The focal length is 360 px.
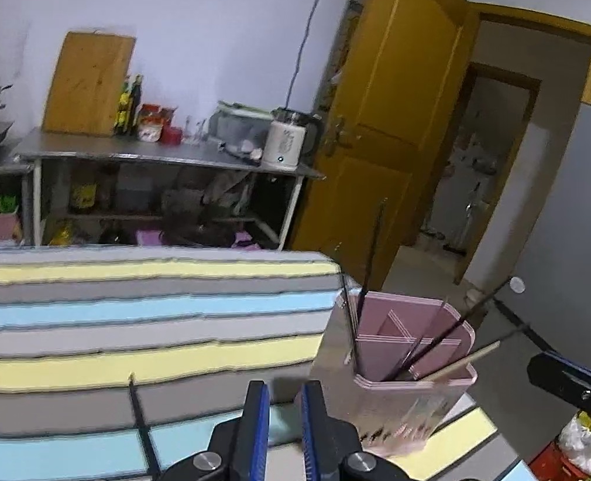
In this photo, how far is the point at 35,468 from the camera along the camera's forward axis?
192 millimetres

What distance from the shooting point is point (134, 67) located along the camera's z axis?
1.306 metres

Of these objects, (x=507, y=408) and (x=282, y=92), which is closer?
(x=507, y=408)

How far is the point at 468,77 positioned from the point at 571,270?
2.821 metres

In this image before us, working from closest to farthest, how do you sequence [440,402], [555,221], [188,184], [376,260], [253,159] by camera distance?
[440,402], [555,221], [253,159], [188,184], [376,260]

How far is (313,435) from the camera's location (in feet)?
0.268

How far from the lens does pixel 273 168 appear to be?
4.385 feet

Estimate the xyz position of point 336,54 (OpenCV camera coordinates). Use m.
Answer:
(0.220, -1.018, 1.760)

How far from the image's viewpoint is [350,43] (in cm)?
149.7

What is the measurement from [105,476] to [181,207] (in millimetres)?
1425

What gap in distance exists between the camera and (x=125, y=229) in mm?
1477

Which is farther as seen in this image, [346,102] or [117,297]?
[346,102]

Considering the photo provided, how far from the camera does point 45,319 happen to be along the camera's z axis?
35.3cm

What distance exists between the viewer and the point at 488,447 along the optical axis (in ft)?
1.159

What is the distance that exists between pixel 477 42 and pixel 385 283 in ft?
8.138

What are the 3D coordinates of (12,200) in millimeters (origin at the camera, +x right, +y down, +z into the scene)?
(-915, -173, 906)

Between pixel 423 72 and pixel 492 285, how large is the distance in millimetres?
1972

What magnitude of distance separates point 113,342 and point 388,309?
1.006ft

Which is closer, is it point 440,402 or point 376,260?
point 440,402

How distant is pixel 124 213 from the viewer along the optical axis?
1409 mm

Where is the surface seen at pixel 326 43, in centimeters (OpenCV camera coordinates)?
(16.3, -104.8, 169.6)

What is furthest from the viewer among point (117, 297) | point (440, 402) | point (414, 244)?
point (414, 244)

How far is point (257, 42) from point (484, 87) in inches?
101.29
